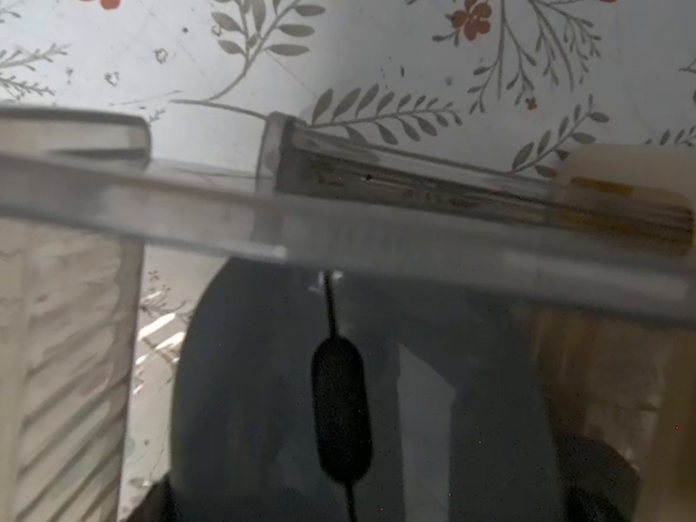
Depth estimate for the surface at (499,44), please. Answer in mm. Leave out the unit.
170

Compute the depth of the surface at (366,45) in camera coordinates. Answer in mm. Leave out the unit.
163

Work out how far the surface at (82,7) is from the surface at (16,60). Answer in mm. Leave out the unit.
21

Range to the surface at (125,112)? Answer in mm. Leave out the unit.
157

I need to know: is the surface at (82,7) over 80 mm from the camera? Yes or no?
Yes.

